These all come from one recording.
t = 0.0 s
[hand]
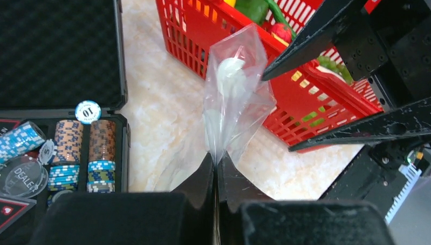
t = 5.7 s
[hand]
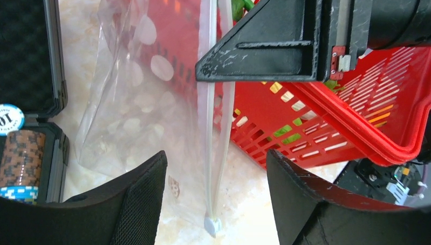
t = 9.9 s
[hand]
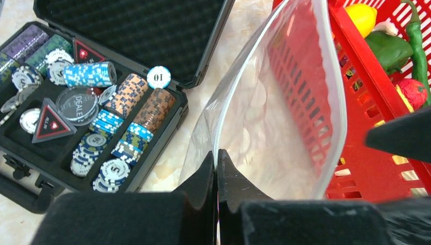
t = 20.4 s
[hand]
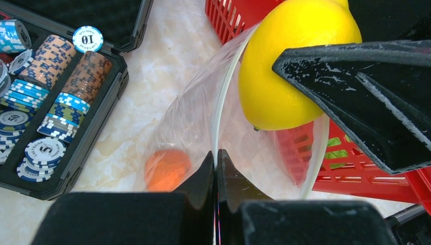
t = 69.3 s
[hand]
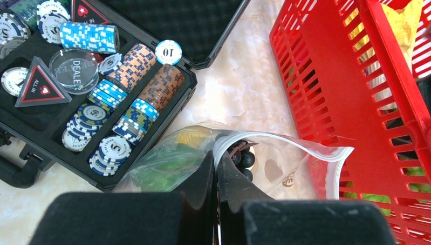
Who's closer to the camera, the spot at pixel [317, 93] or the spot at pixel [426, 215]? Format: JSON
{"value": "spot at pixel [426, 215]"}

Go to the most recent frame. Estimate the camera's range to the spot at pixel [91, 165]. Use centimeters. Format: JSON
{"value_cm": 29.3}

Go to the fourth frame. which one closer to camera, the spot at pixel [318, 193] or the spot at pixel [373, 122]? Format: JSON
{"value": "spot at pixel [373, 122]"}

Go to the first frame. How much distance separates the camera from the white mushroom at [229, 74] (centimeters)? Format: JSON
{"value_cm": 14.6}

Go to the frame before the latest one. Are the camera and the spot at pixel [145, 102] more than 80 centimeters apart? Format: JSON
{"value": false}

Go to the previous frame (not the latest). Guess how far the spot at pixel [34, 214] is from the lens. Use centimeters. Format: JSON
{"value_cm": 29.6}

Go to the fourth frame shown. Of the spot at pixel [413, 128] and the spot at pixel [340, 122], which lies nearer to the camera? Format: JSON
{"value": "spot at pixel [413, 128]"}

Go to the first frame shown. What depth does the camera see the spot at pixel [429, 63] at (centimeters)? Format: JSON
{"value_cm": 13.1}

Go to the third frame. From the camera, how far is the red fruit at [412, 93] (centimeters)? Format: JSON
{"value_cm": 38.8}

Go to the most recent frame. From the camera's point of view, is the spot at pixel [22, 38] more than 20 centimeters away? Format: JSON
{"value": true}

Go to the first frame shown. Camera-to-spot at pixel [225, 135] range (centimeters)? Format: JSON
{"value_cm": 12.8}

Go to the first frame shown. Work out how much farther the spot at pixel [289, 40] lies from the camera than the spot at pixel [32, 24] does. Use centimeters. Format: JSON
{"value_cm": 17.9}

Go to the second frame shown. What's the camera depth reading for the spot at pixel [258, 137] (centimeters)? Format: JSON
{"value_cm": 34.4}

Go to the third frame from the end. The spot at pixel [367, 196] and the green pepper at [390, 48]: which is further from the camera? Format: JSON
{"value": "green pepper at [390, 48]"}

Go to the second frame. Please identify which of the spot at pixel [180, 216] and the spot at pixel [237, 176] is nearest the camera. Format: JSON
{"value": "spot at pixel [180, 216]"}

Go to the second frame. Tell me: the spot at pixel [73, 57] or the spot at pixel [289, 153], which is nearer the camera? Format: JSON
{"value": "spot at pixel [289, 153]"}

